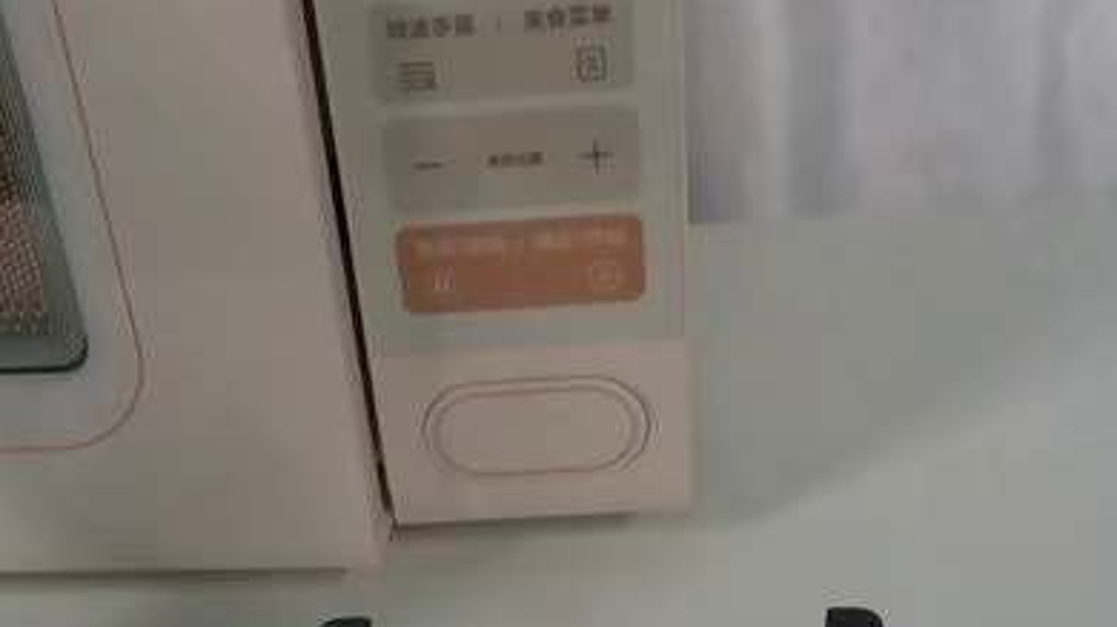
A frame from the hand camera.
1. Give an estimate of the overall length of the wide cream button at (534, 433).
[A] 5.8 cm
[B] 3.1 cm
[A]
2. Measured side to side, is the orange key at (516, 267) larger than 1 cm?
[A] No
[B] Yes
[B]
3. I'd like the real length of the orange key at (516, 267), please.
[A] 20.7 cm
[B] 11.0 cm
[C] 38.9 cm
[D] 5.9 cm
[D]
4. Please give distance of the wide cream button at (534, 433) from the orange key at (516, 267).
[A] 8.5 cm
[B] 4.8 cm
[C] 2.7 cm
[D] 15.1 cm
[B]
